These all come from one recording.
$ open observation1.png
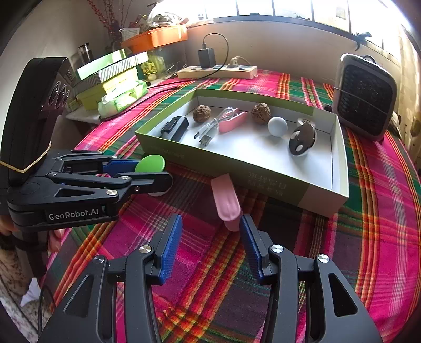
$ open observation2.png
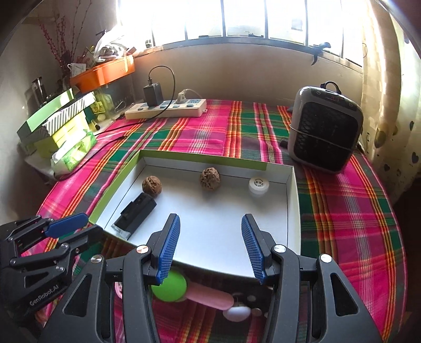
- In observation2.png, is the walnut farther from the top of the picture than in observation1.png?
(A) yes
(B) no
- (A)
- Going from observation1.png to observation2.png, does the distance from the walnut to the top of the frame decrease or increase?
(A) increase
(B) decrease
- (A)
